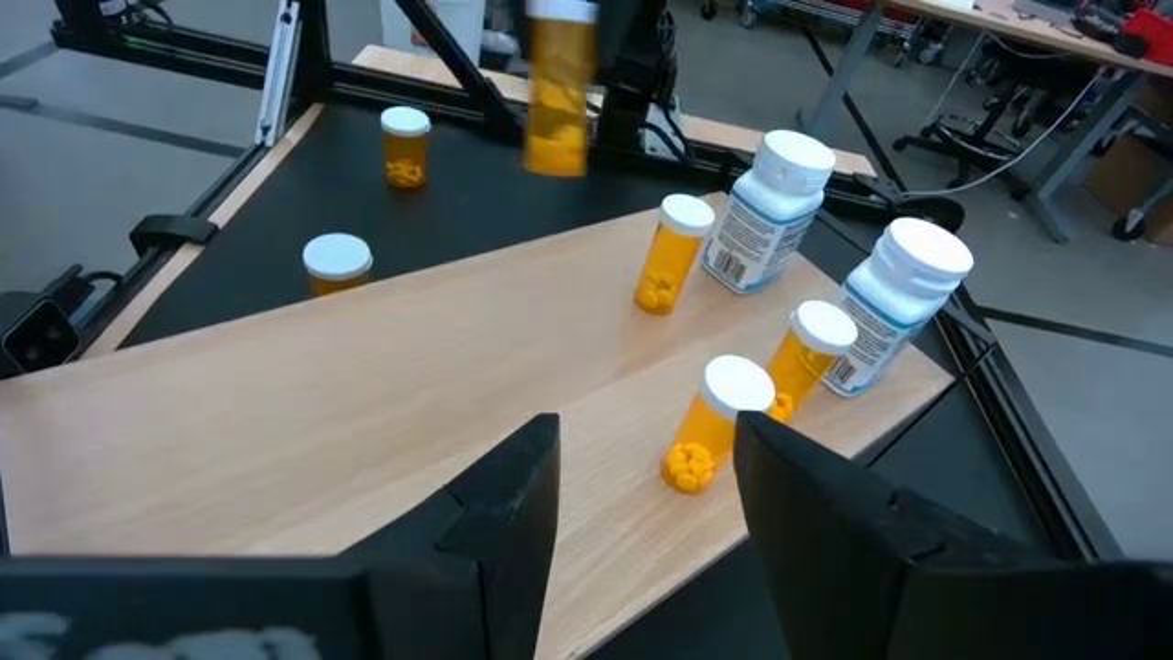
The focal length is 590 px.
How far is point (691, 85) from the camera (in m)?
3.12
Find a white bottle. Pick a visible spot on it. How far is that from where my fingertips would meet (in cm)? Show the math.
Where the fingertips would meet: pixel (646, 433), depth: about 10.9 cm
White bottle: pixel (898, 286), depth: about 26.4 cm
Forward = object depth - fingertip depth = 26.4 - 10.9 = 15.5 cm
Right of the fingertips: about 12.8 cm
Down from the fingertips: about -3.9 cm
Distance = sqrt(forward^2 + right^2 + down^2) = sqrt(15.5^2 + 12.8^2 + (-3.9)^2) = 20.5 cm
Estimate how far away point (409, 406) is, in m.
0.25
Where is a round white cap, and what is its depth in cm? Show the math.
Location: (336, 255)
Opposite edges: (303, 256), (371, 256)
Apparent size = 371 - 303 = 68 px
Actual size: about 4.5 cm
Depth = focal length * actual size / apparent size = 590 * 4.5 / 68 = 39.0 cm
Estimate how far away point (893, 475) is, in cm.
46.5
